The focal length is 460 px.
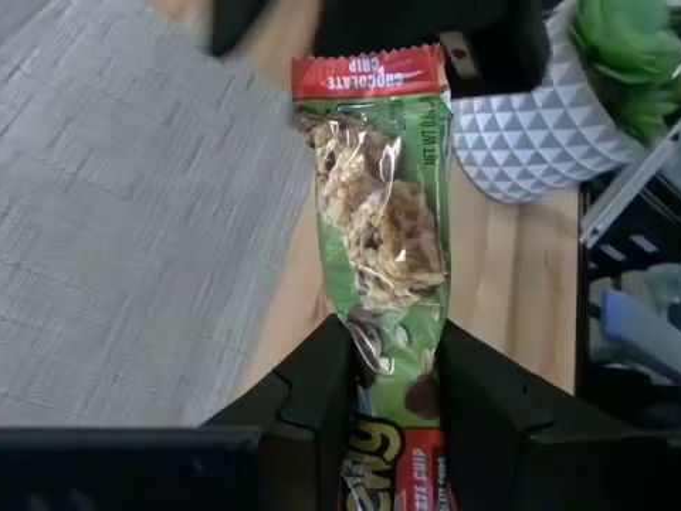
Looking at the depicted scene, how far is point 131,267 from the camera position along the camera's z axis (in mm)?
248

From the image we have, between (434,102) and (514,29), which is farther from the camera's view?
(514,29)

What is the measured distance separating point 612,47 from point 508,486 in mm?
346

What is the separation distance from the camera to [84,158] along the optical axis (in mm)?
252

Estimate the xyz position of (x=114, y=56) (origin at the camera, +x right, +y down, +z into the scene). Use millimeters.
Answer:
(-135, -119, 278)

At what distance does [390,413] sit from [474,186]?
14.54 inches

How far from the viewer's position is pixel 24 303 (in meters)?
0.219

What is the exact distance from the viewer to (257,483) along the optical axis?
35 mm

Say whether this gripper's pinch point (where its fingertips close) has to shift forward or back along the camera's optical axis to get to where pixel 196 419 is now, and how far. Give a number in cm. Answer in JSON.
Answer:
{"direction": "forward", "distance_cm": 13.5}

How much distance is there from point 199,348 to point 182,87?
0.543 ft

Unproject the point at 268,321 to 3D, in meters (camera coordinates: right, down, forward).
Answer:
(-0.044, 0.040, 0.281)

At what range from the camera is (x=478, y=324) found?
0.378 meters

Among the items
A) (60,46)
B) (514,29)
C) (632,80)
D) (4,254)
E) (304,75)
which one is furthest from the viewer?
(632,80)

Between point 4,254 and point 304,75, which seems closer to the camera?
point 304,75

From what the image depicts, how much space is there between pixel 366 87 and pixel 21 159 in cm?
22.2

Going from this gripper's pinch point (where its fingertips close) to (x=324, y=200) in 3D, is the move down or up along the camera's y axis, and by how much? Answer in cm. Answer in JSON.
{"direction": "up", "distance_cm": 3.2}

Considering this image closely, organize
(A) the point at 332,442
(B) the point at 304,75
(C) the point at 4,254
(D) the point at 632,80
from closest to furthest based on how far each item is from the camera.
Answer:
(A) the point at 332,442 < (B) the point at 304,75 < (C) the point at 4,254 < (D) the point at 632,80

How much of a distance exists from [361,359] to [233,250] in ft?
0.669

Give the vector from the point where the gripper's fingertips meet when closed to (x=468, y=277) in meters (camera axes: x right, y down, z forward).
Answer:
(0.096, -0.002, 0.278)

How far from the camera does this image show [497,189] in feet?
1.367

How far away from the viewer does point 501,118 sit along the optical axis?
0.375 m

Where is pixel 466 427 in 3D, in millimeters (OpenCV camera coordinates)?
(22, 30, 80)

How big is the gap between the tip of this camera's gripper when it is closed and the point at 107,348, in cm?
18.0

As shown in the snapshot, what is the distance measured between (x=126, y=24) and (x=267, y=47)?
0.096m

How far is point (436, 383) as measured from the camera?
0.297ft

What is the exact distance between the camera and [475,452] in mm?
76

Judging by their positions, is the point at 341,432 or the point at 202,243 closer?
the point at 341,432
